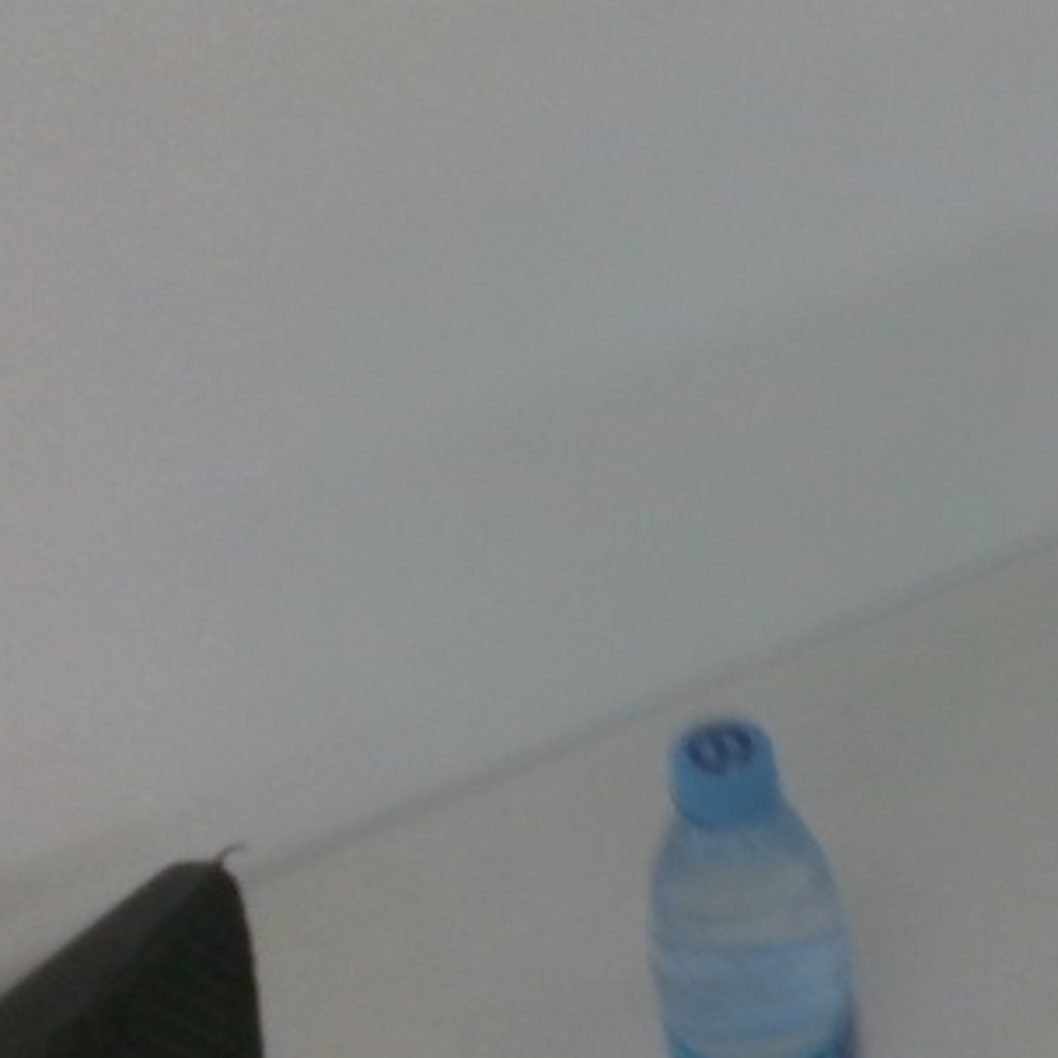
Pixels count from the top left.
| the blue cap real width | 3.0 cm. |
| the blue cap at [728, 790] → the bottle at [748, 923] length | 4.5 cm. |
